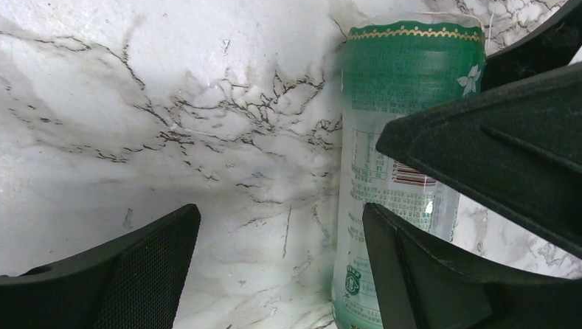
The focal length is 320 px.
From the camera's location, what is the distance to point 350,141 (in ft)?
0.53

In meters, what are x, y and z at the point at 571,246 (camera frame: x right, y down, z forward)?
(0.089, 0.026, 0.098)

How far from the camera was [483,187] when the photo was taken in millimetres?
111

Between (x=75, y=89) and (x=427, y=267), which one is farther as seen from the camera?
(x=75, y=89)

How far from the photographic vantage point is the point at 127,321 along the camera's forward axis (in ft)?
0.27

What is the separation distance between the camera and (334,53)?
173 mm

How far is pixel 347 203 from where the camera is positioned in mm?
169

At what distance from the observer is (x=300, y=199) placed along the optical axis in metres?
0.18

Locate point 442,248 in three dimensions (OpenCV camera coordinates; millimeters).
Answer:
(44, 24, 91)

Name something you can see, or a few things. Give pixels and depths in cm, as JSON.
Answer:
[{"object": "bottle", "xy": [393, 99], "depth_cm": 14.0}]

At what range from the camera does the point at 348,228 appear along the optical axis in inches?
6.60

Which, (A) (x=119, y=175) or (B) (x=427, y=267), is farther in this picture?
(A) (x=119, y=175)

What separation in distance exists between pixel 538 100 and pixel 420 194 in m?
0.06

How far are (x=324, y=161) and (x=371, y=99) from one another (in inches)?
2.04

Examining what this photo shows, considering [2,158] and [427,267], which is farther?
[2,158]

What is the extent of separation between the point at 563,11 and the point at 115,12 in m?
0.21

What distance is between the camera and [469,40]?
12.9cm

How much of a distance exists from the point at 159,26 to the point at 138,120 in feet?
0.13
